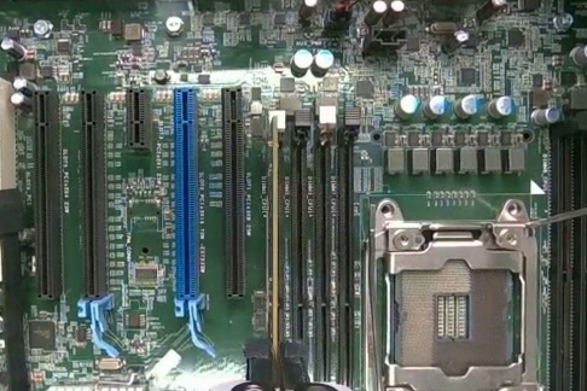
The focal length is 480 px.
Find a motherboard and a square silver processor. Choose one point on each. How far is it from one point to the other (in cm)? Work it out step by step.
Motherboard: pixel (238, 170), depth ≈ 20.6 cm
Square silver processor: pixel (458, 281), depth ≈ 20.6 cm
Offset across the image ≈ 10.7 cm
Depth offset = 20.6 − 20.6 = 0.0 cm
Total distance = √(offset across the image² + depth offset²) = √(10.7² + 0.0²) = 10.7 cm
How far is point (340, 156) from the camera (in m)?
0.206
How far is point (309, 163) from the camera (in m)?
0.206
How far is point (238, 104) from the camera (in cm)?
20.2
